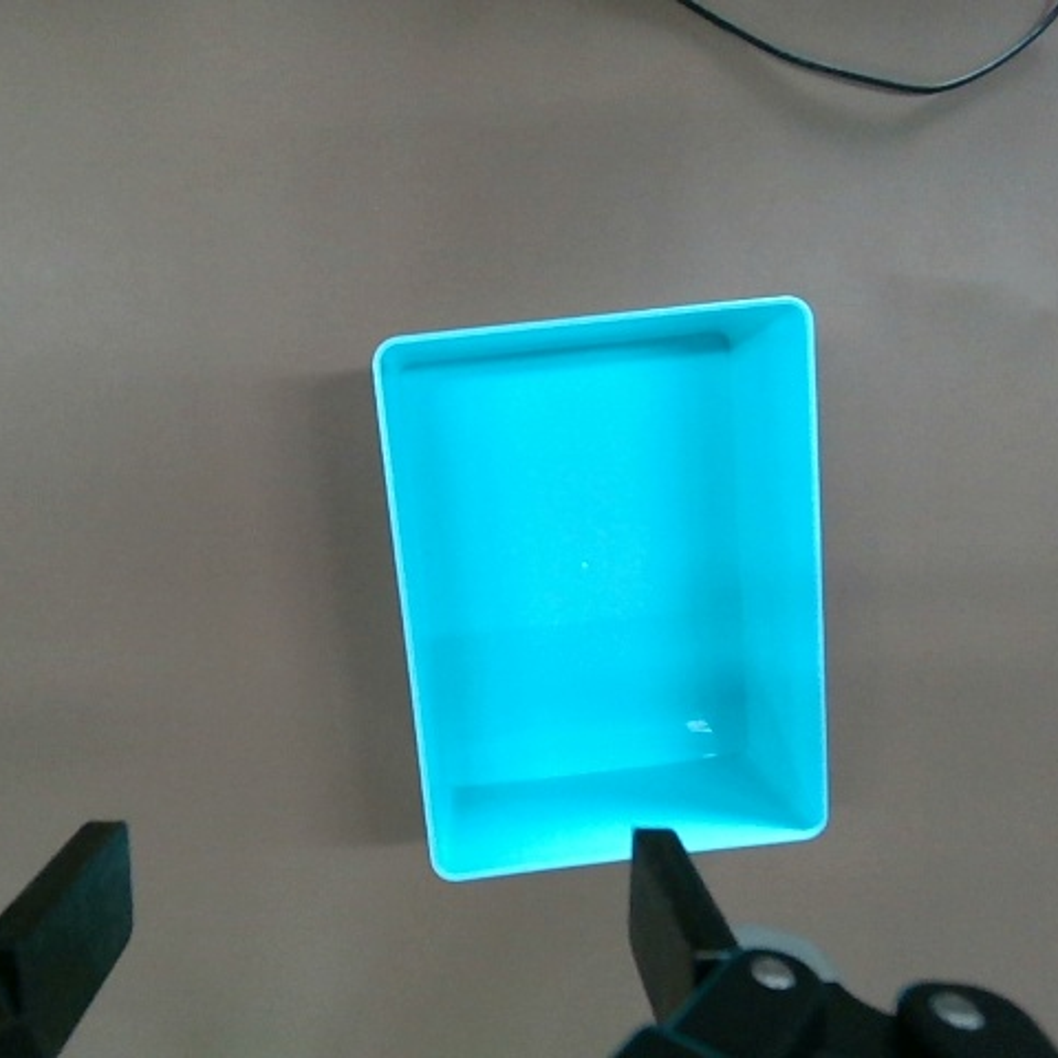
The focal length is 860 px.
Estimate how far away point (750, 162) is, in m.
0.547
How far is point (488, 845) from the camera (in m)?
0.533
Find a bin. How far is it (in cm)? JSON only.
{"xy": [792, 571], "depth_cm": 51.7}
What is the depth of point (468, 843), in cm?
54.0
